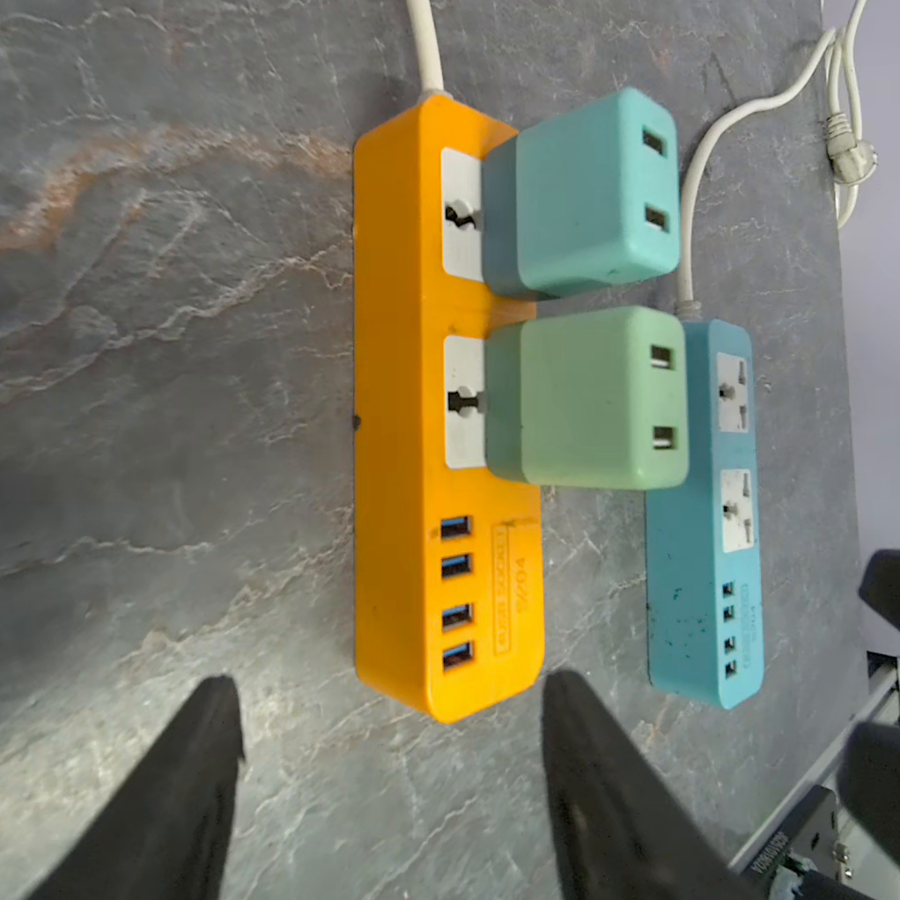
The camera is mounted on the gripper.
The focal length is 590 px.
To make the orange power strip bump the green plug seen at (591, 401) by a sideways shove, should the shove go rightward or leftward, as the camera sees it?
Answer: Rightward
Would moving the orange power strip rightward in the camera view bring it horizontally closer to the green plug seen at (591, 401)?
Answer: Yes
Which answer, right or left, is the true side of the gripper where the teal plug seen at (586, 189) sits in the camera view?
Answer: Right
